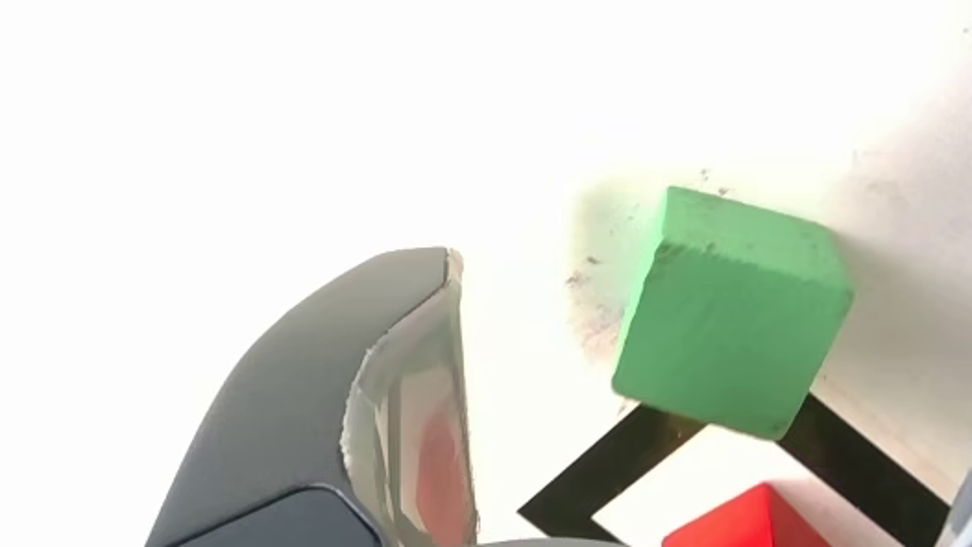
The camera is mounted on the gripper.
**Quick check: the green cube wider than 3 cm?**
yes

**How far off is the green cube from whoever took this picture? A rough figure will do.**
around 15 cm

